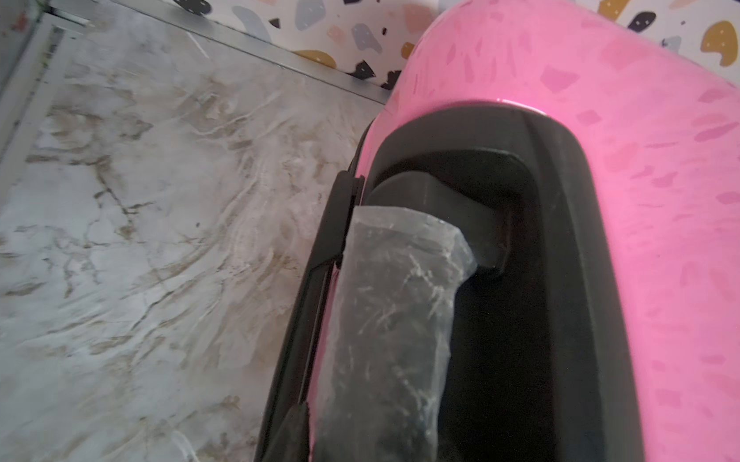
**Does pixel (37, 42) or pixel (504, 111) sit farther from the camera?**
I think pixel (37, 42).

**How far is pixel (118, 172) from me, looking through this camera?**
Approximately 25.3 centimetres.

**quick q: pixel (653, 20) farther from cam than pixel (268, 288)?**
yep

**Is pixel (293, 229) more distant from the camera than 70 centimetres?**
nope

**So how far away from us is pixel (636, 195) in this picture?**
Roughly 11.3 centimetres from the viewpoint.

